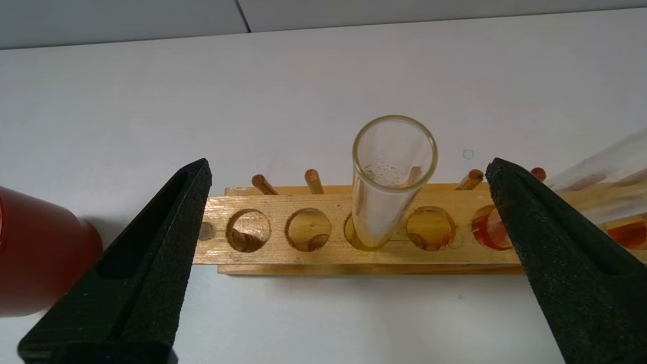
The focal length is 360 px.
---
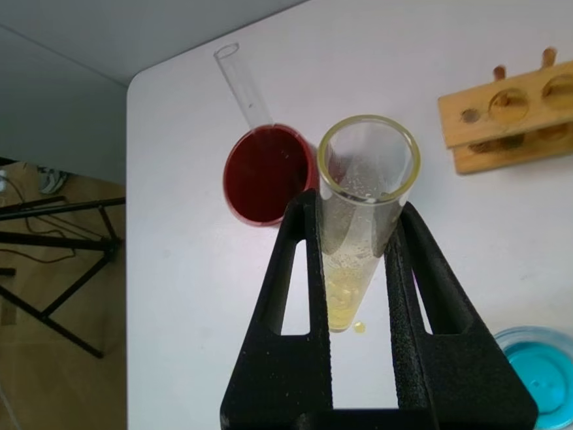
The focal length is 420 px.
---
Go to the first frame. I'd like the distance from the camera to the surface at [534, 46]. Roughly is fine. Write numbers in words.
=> Thirty centimetres.
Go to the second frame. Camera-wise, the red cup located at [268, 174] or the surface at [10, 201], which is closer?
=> The red cup located at [268, 174].
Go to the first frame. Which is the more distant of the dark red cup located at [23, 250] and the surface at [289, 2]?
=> The surface at [289, 2].
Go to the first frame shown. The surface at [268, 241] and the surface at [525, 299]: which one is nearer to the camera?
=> The surface at [268, 241].
